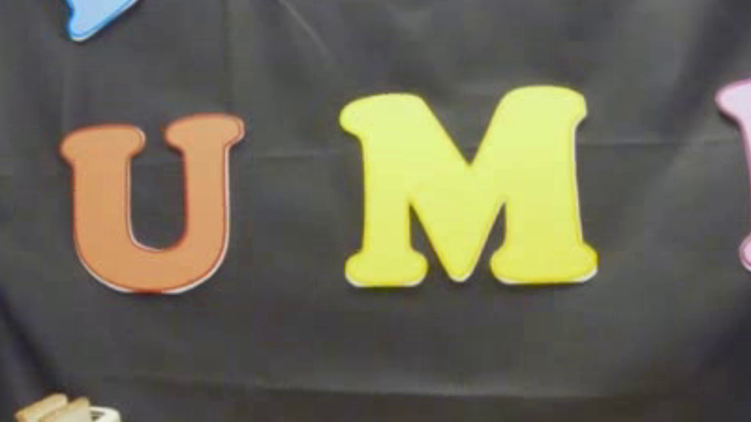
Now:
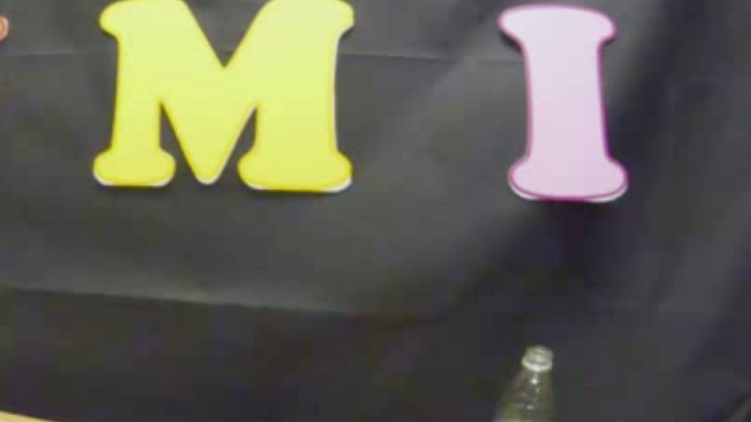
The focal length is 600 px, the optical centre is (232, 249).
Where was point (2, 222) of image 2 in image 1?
[246, 322]
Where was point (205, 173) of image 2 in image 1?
[458, 271]
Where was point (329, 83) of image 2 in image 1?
[570, 175]
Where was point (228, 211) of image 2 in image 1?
[478, 304]
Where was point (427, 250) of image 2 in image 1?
[671, 332]
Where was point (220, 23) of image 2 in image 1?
[460, 119]
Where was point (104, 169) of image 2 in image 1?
[356, 271]
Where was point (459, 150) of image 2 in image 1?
[692, 232]
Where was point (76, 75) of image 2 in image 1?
[319, 177]
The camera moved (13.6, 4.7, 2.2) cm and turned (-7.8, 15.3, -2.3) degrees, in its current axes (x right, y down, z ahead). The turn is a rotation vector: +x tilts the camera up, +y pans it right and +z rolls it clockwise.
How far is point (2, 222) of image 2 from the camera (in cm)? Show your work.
Same point in image 1: (246, 322)
Lens distortion: too large to triangulate
Estimated depth ≈ 85.7 cm
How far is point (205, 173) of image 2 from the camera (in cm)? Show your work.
Same point in image 1: (458, 271)
Lens distortion: too large to triangulate
Estimated depth ≈ 82.6 cm
